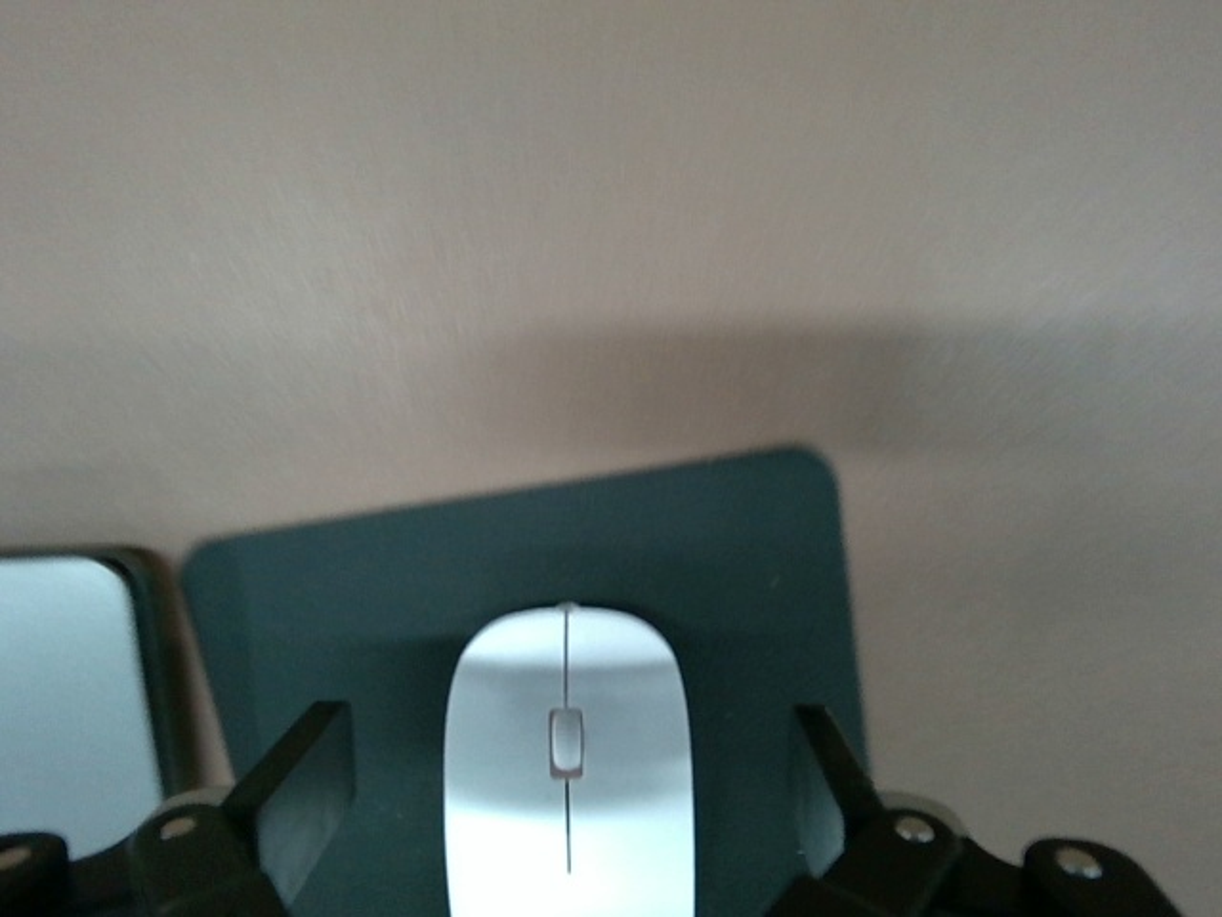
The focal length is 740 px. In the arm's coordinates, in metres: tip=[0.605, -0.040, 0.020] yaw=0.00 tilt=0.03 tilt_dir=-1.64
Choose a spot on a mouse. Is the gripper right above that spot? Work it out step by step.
Mouse: at (568, 755)
Spot straight below the gripper: (571, 743)
Error right in the picture: about -0.001 m
Error up in the picture: about -0.003 m
Picture right, in the arm's axes = (cos(yaw), sin(yaw)) = (cos(0.00), sin(0.00)) = (1.000, 0.000)
Picture up, in the arm's axes = (-sin(yaw), cos(yaw)) = (0.000, 1.000)
Move = error right * picture right + error up * picture up = -0.001 * (1.000, 0.000) + (-0.003) * (0.000, 1.000) = (-0.001, -0.003) m
Goal = tip + move = (0.605, -0.040) + (-0.001, -0.003) = (0.604, -0.043) m
Length of the move = sqrt((-0.001)^2 + (-0.003)^2) = 0.003 m
Lined up (within 0.02 m)? 0.003 < 0.02, so yes
